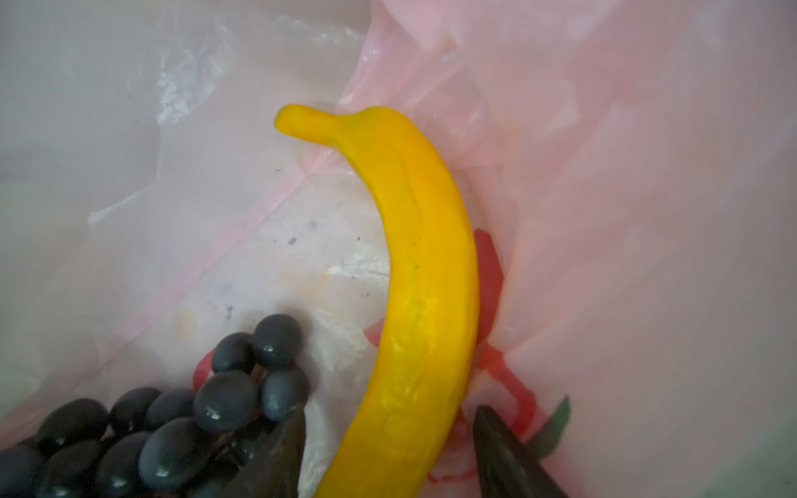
Wrist image vertical direction from the gripper axis for the yellow banana near (431, 276) = up
L/R of the yellow banana near (431, 276) w.r.t. gripper = right
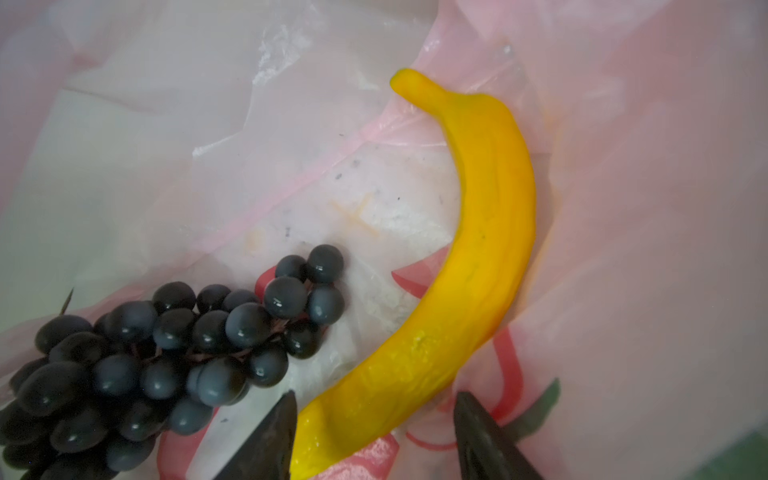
Wrist image vertical direction from the gripper axis for the yellow banana near (478, 249) = up
L/R of the yellow banana near (478, 249) w.r.t. gripper = right
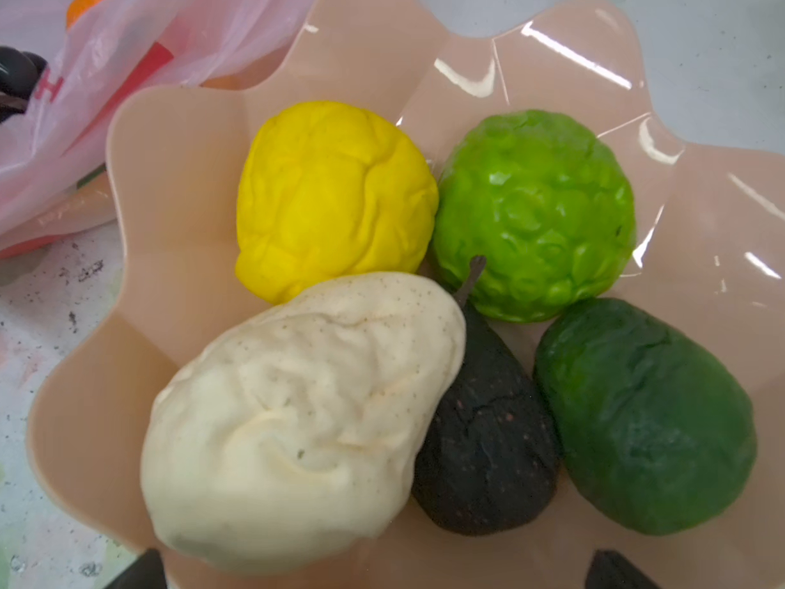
Wrist image vertical direction from the gripper axis for the dish near (743, 226) = up
L/R of the dish near (743, 226) w.r.t. gripper = right
